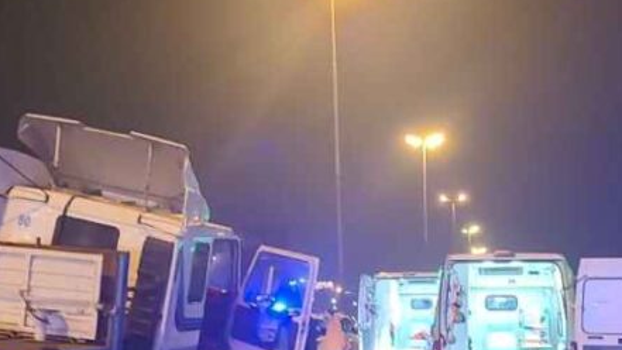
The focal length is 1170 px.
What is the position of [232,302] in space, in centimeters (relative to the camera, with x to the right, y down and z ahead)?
(-99, 159, 1456)

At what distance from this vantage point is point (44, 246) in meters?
11.4

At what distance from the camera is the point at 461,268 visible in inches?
628

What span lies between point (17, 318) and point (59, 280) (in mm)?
593

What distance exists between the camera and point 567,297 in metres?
15.3

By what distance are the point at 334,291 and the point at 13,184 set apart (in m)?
14.6

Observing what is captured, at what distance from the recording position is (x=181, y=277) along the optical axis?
12608mm

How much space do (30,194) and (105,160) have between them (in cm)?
118

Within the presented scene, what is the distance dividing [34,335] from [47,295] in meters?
0.42

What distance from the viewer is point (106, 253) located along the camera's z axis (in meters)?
11.2

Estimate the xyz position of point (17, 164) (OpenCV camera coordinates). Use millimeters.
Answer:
(-3468, -123, 13796)

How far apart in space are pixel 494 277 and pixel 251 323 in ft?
11.9

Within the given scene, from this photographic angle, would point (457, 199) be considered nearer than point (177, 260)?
No

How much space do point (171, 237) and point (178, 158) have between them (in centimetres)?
222

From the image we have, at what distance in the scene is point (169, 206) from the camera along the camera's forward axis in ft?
47.5

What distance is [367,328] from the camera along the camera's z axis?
2361 centimetres

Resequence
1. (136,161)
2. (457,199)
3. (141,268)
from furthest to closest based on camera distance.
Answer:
(457,199)
(136,161)
(141,268)

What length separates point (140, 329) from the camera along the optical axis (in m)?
12.1

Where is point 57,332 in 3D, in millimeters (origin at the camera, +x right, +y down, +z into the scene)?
(-2482, 1537, 11353)

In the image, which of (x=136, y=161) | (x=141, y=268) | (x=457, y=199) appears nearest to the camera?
(x=141, y=268)

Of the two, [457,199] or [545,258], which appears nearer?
[545,258]

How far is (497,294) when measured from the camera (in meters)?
16.5
